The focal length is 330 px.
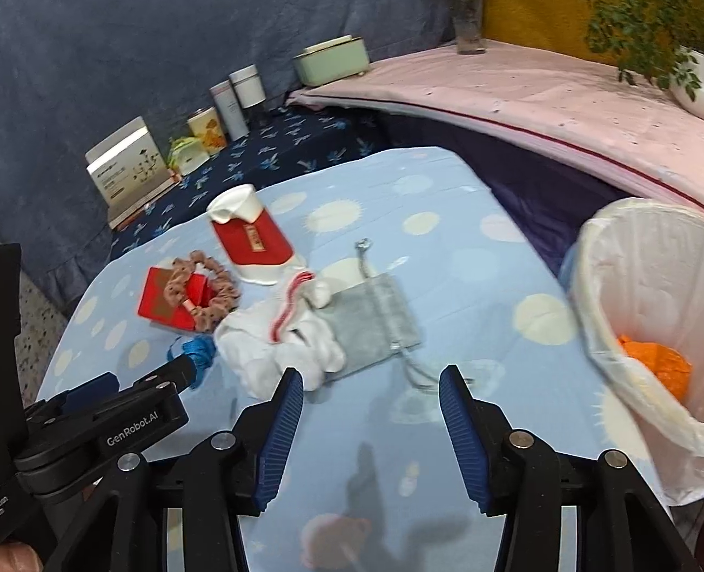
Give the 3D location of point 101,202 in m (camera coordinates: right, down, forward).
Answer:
(-0.733, -0.246, 0.755)

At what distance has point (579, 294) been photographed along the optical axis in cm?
19.2

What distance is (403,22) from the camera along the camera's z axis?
2.924 feet

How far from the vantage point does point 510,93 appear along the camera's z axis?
0.453 meters

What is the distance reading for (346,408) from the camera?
0.201 metres

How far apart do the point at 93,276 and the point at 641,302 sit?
48.99 inches

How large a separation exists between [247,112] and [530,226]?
859mm

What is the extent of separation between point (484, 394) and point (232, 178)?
65.5 centimetres

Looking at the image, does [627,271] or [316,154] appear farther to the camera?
[316,154]

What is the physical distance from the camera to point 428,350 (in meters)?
0.213

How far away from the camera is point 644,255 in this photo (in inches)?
10.02

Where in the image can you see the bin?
[693,341]

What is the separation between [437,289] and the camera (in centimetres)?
24.8

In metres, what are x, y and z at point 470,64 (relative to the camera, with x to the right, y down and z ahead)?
(0.299, -0.584, 0.699)

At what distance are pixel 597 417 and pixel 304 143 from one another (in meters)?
0.725

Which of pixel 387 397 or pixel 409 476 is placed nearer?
pixel 409 476

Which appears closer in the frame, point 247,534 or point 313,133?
point 247,534

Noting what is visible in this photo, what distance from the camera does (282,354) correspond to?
0.213 metres
